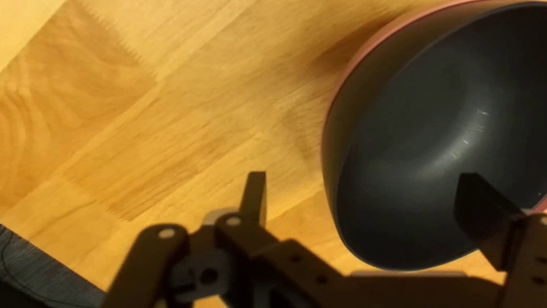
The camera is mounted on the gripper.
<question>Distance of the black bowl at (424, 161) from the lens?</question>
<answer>29.6 centimeters, roughly.</answer>
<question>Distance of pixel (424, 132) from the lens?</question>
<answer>28.8 centimeters, roughly.</answer>
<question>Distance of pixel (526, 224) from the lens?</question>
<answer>11.6 centimeters, roughly.</answer>
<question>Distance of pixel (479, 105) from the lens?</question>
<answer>27.2 centimeters, roughly.</answer>
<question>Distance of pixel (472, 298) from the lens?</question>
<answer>8.7 centimeters, roughly.</answer>
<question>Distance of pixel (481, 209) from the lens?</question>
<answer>14.1 centimeters, roughly.</answer>
